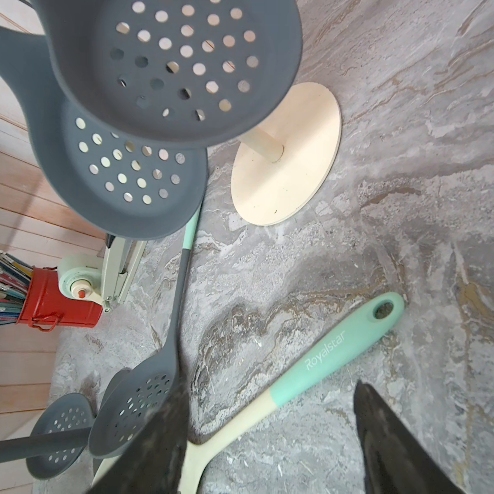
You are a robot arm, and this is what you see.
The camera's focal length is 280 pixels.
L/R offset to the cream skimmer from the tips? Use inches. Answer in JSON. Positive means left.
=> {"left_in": -1.3}
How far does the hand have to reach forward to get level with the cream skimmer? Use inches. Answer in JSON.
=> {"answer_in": 2.5}
